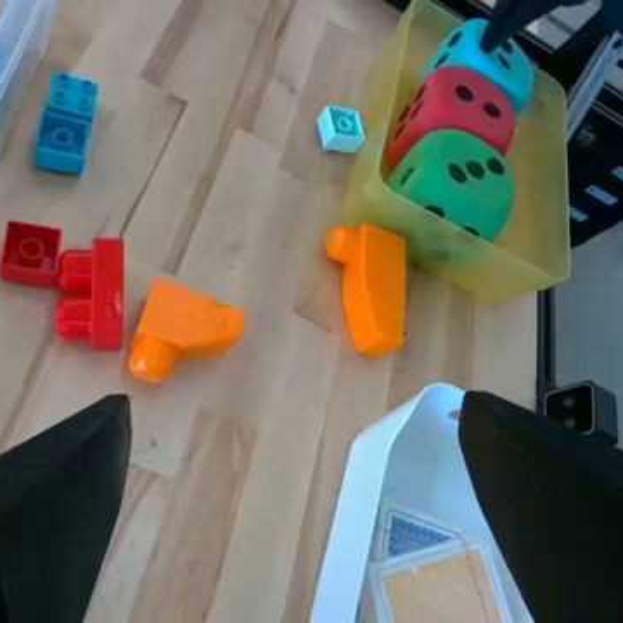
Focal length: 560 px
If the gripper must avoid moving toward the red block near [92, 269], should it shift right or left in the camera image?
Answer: Right.
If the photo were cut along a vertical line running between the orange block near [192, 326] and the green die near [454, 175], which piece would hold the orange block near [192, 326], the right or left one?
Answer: Left.
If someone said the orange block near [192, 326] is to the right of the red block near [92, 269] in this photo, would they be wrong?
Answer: No.
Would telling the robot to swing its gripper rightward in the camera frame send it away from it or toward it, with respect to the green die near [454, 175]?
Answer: Toward it.
